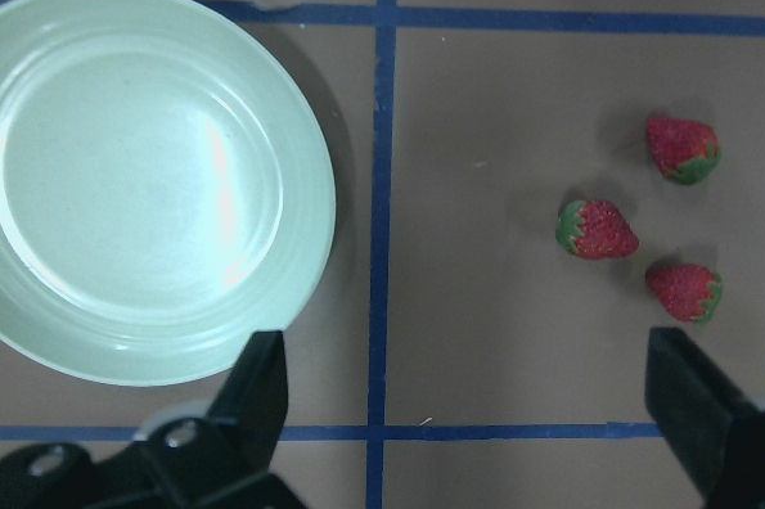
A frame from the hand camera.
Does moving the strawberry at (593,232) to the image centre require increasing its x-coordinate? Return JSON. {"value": "no"}
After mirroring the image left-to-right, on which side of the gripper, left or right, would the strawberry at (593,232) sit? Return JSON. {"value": "left"}
